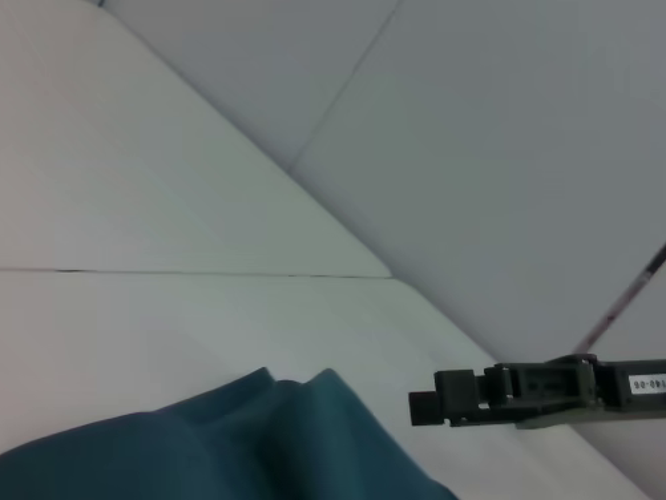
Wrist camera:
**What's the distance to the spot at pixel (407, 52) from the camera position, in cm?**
The depth of the spot at pixel (407, 52) is 89.4 cm.

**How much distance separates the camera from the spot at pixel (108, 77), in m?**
From the viewpoint of this photo, the spot at pixel (108, 77) is 0.850 m away.

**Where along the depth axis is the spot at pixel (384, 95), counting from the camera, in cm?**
The spot at pixel (384, 95) appears at a camera distance of 90.8 cm.

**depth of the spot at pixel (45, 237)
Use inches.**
Measured from the camera, the spot at pixel (45, 237) is 19.3 in away.

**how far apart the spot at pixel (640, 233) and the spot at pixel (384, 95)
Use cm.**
A straight line from the spot at pixel (640, 233) to the spot at pixel (384, 95) would be 30.6 cm long.

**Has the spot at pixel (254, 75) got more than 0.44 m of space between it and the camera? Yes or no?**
Yes.

